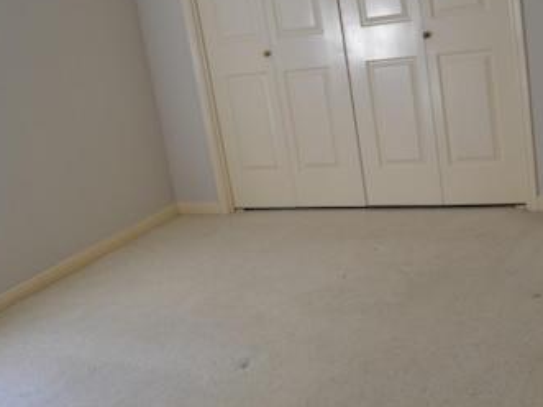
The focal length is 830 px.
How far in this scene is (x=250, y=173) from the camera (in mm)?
4510

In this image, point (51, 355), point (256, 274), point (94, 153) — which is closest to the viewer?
point (51, 355)

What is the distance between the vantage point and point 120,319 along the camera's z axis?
319 cm

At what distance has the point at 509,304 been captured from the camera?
8.97 feet

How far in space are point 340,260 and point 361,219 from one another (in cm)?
63

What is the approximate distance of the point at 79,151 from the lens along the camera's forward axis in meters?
4.02

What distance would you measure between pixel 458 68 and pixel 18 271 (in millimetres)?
2169

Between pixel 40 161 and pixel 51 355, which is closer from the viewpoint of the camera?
pixel 51 355

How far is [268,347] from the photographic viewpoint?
2691 millimetres

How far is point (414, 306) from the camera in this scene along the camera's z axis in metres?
2.84

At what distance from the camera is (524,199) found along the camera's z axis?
12.5ft

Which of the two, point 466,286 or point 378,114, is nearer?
point 466,286

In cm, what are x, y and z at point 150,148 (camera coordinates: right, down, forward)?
(-66, -30, 453)

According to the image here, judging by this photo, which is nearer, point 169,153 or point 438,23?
point 438,23

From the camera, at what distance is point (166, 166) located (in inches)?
184

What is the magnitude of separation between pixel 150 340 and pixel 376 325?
2.63 feet

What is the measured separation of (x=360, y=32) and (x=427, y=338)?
188 centimetres

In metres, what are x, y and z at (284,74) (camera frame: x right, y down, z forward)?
(0.07, -0.66, 4.24)

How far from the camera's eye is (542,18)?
3.53 m

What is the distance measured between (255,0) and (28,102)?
1.24 meters

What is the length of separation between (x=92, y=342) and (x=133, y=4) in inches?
85.0

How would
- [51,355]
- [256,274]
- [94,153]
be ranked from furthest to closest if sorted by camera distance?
[94,153] > [256,274] > [51,355]

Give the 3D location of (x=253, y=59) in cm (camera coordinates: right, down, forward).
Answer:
(-9, -74, 430)
